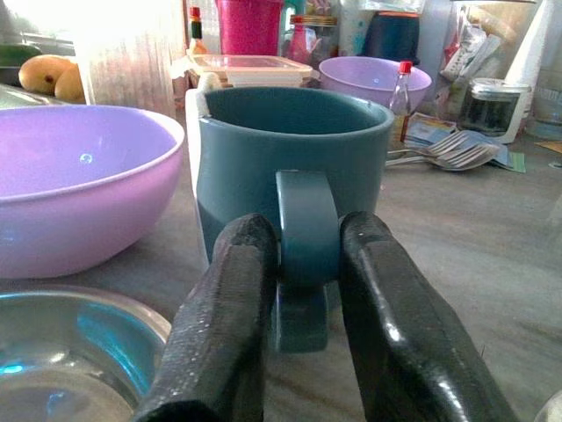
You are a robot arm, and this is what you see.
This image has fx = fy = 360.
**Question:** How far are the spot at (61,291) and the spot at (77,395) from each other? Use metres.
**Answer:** Around 0.039 m.

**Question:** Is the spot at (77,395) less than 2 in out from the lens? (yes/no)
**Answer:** no

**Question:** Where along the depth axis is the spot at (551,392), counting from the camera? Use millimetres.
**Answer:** About 134 mm from the camera.

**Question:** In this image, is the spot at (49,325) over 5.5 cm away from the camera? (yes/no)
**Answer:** yes

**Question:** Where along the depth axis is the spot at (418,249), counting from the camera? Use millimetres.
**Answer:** It's roughly 220 mm from the lens.

